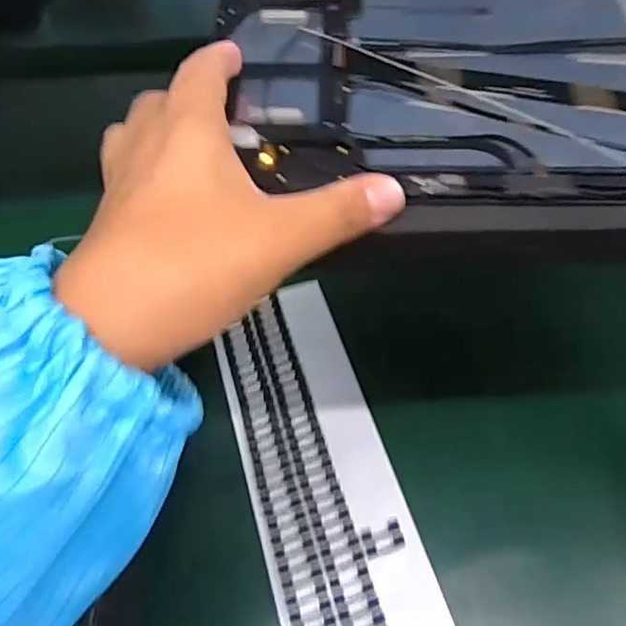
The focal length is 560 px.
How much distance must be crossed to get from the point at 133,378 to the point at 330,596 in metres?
0.180

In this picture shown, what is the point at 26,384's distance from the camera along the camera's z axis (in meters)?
0.131

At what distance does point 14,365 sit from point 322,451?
201 millimetres

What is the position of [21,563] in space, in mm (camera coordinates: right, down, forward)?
(-64, 55, 134)

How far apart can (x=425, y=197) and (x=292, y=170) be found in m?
0.049

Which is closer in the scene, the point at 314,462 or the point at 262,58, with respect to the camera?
the point at 262,58

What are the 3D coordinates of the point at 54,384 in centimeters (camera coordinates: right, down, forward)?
(-5.8, 1.6, 13.4)

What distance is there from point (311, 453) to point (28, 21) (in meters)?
0.676

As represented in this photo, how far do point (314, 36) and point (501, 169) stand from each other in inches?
4.24

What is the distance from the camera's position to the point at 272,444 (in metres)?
0.315

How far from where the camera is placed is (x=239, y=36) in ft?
0.807

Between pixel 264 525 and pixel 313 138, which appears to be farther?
pixel 264 525

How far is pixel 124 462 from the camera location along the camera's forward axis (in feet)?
0.481

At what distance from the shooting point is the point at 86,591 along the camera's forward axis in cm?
15.8

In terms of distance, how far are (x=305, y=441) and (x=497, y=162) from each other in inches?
7.25

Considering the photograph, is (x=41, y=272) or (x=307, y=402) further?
(x=307, y=402)

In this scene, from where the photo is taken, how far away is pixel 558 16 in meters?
0.253

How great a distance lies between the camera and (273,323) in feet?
1.178

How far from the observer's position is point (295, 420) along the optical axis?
322 millimetres

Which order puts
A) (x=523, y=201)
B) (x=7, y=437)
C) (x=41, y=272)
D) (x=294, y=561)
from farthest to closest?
(x=294, y=561) → (x=523, y=201) → (x=41, y=272) → (x=7, y=437)

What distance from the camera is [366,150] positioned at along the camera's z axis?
205mm

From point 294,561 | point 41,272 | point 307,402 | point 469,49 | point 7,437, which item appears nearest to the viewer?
point 7,437

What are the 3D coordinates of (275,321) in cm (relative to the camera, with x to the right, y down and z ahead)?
(-2.3, 0.5, 36.0)
